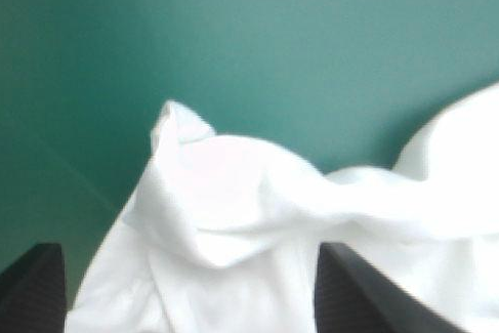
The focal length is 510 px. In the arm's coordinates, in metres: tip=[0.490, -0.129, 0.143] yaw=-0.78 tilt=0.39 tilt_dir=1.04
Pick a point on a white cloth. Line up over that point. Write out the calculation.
White cloth: pixel (191, 316)
Going straight down, the gripper lands at: (208, 239)
Gap right in the picture ≈ -0.007 m
Gap up in the picture ≈ -0.028 m
Picture right, in the arm's axes = (cos(yaw), sin(yaw)) = (cos(-0.78), sin(-0.78)) = (0.711, -0.703)
Picture up, in the arm's axes = (-sin(yaw), cos(yaw)) = (0.703, 0.711)
Move = gap right × picture right + gap up × picture up = -0.007 × (0.711, -0.703) + (-0.028) × (0.703, 0.711) = (-0.025, -0.015) m
New position = tip + move = (0.490, -0.129) + (-0.025, -0.015) = (0.465, -0.144) m
Distance to move = √((-0.025)² + (-0.015)²) = 0.029 m
Lined up before moving (within 0.02 m)? 0.029 ≥ 0.02, so no
